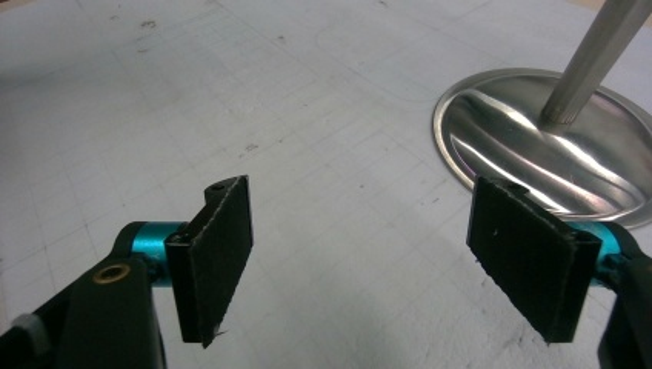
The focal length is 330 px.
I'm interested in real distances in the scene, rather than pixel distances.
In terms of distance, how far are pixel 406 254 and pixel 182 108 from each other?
20.6 centimetres

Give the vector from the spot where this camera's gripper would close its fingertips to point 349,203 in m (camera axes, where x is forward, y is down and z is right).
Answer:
(0.087, 0.003, 0.006)

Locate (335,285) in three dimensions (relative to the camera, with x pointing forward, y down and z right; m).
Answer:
(0.169, 0.051, 0.006)

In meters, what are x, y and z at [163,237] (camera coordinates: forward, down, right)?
(0.074, 0.012, -0.036)

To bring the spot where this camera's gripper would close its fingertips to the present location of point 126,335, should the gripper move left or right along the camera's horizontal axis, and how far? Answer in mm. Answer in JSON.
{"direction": "left", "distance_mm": 38}

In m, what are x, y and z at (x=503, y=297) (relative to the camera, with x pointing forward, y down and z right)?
(0.158, 0.053, 0.085)

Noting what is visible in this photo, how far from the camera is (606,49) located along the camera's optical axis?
169 mm

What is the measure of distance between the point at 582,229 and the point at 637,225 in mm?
140

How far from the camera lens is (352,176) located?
0.212 m

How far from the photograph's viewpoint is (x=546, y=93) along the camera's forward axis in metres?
0.233

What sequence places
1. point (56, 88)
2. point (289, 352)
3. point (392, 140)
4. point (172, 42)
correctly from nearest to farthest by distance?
point (289, 352)
point (392, 140)
point (56, 88)
point (172, 42)

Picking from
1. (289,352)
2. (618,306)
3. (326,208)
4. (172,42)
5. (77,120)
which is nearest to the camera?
(618,306)

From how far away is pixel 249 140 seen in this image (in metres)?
0.239

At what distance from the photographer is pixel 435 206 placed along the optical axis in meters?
0.193

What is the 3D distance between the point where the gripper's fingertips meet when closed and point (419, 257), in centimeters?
8.0

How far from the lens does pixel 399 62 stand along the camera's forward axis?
0.284 meters

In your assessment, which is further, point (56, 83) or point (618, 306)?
point (56, 83)

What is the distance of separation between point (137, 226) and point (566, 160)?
221 mm

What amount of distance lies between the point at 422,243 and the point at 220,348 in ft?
0.371

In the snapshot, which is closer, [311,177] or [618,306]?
[618,306]

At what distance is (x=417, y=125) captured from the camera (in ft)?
0.774

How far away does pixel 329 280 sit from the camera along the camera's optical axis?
0.561 feet

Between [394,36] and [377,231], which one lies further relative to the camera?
[394,36]

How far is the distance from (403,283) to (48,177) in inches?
9.72

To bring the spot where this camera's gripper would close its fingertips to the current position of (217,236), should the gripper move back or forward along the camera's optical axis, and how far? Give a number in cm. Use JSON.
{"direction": "back", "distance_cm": 3.4}

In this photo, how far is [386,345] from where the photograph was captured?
0.492ft

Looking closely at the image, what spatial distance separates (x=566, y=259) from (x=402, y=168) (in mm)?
147
